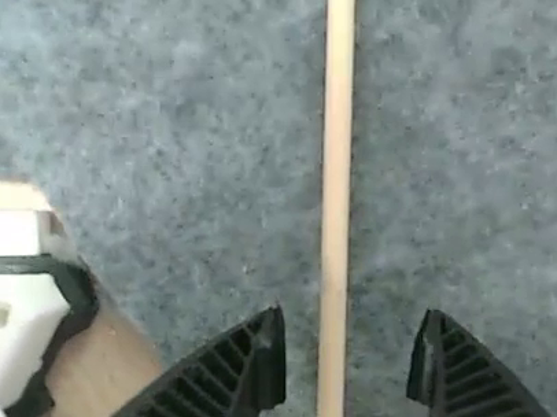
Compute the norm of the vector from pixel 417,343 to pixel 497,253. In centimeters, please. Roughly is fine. About 3 centimeters.
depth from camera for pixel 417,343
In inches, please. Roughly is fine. About 5 inches.
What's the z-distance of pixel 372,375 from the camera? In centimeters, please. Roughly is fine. About 15 centimeters.
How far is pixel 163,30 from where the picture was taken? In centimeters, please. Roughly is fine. About 15 centimeters.
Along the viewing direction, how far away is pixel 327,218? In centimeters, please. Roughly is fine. About 14 centimeters.
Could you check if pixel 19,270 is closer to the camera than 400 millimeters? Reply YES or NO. YES.
